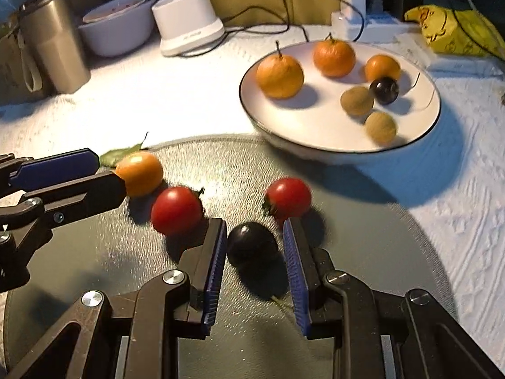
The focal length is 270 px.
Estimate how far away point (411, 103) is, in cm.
22.3
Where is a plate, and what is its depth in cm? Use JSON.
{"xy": [308, 124], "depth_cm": 22.5}
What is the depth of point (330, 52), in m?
0.251
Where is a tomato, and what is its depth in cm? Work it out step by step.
Position in the image: (177, 211)
Opposite edges: (177, 186), (177, 234)
Size in pixels = 234 - 186 = 48 px
Real size: about 2.9 cm
Depth = focal length * real size / size in pixels = 270 * 2.9 / 48 = 16.3 cm
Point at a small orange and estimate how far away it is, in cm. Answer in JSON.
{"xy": [140, 170], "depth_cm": 18.0}
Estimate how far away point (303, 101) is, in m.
0.247
